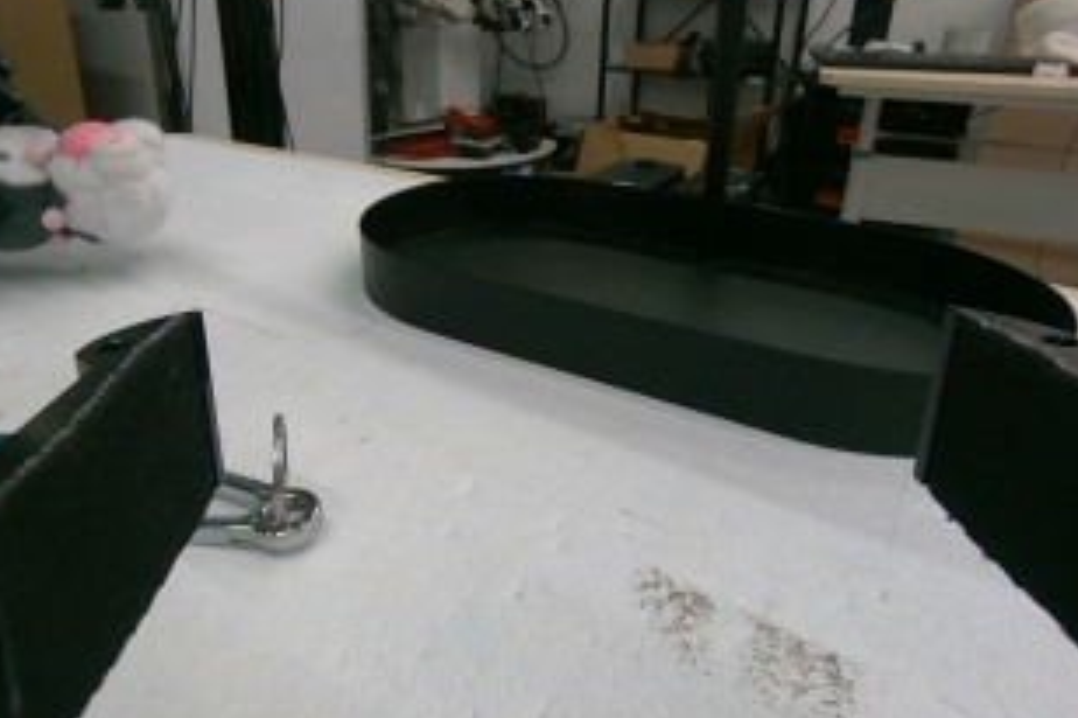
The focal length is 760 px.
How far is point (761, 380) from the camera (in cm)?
24.1
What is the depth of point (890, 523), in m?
0.200
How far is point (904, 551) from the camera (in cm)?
19.0
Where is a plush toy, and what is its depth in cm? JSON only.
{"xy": [75, 183], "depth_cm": 33.4}
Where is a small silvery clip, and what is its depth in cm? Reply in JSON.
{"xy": [271, 523], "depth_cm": 19.0}
